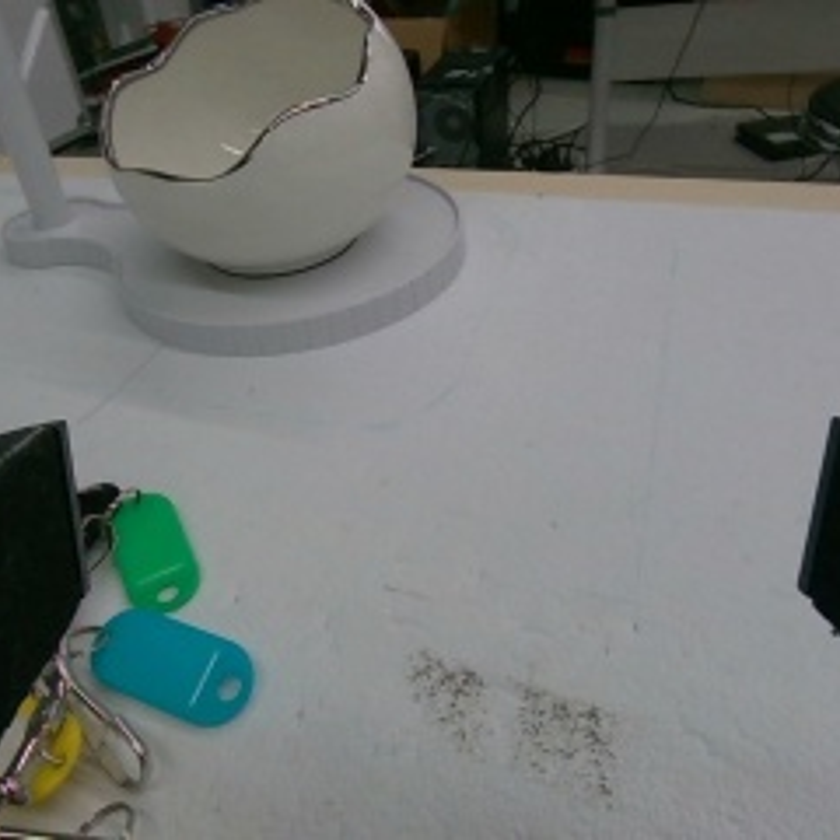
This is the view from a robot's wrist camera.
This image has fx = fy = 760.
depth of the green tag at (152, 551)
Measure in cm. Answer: 22.5 centimeters
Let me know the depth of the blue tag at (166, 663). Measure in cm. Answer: 19.3 centimeters
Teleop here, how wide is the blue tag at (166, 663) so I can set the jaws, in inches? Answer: 0.8 inches
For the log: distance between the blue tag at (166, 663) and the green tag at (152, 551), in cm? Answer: 4.1 centimeters
